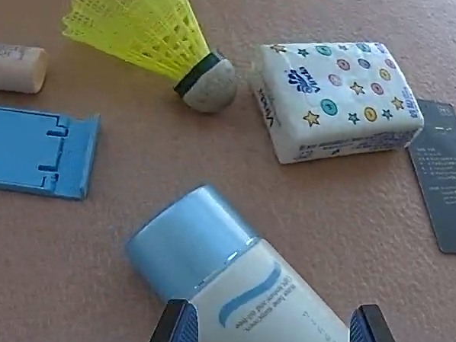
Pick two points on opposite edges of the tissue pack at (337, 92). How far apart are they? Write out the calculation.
Actual span ≈ 5.5 cm
Edge pixels: (330, 42), (346, 155)
Span in pixels = √((346 − 330)² + (155 − 42)²) = 114 px
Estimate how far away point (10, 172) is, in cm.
16.6
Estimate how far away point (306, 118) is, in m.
0.195
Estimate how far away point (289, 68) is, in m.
0.204
